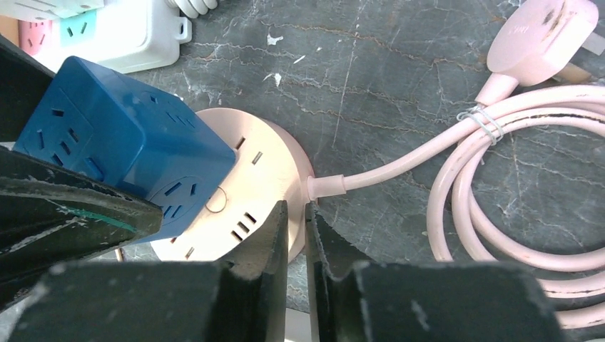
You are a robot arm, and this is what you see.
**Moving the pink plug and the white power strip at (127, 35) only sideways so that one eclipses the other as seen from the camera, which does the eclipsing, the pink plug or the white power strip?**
the pink plug

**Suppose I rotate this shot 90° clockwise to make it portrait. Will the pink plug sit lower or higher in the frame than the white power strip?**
lower

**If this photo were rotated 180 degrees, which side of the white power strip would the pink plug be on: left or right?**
left

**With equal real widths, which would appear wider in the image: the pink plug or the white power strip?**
the pink plug

